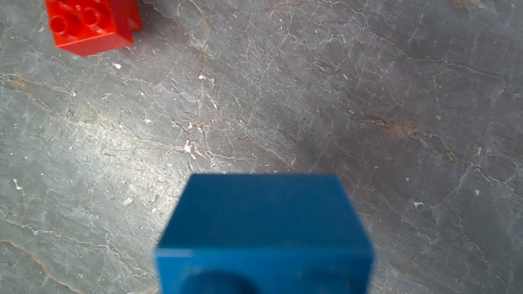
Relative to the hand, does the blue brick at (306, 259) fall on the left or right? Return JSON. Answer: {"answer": "right"}
